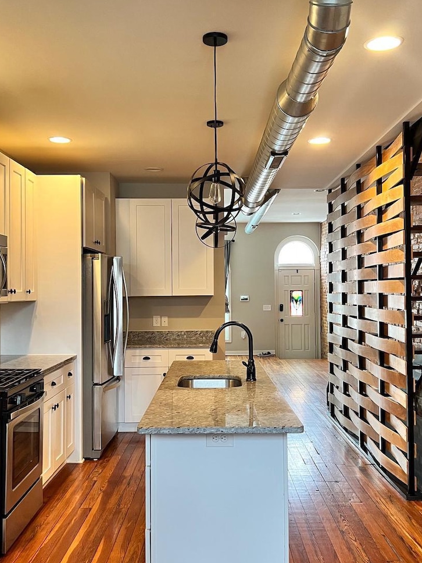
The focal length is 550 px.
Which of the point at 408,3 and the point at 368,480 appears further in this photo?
the point at 368,480

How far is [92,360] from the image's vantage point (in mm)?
4902

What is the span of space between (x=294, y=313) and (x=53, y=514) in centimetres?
880

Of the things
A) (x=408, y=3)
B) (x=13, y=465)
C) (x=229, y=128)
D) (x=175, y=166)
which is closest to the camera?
(x=408, y=3)

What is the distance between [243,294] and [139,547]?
895 centimetres

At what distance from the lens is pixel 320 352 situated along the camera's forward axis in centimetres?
1179

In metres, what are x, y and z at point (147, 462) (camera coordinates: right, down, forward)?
(-0.28, 0.81, 2.49)

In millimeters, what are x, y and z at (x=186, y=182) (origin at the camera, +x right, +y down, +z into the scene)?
(-279, -1124, 6232)

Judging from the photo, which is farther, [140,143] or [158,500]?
[140,143]

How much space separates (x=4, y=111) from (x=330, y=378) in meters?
4.45

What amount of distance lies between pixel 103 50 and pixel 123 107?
0.90 metres

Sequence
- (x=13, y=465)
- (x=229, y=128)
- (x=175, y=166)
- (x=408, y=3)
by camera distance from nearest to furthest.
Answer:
(x=408, y=3) < (x=13, y=465) < (x=229, y=128) < (x=175, y=166)

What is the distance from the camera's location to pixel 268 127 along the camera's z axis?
336cm

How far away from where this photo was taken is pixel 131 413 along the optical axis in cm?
570

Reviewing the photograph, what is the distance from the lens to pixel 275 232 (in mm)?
12050

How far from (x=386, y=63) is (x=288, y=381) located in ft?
21.2

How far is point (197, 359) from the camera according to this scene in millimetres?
5727

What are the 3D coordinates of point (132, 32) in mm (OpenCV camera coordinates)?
(-367, -1171, 2582)

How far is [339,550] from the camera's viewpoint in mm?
3118

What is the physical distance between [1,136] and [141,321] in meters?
2.56

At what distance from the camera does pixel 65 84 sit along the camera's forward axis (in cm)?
326

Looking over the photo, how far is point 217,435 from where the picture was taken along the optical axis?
2484mm

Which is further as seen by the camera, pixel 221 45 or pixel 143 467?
pixel 143 467
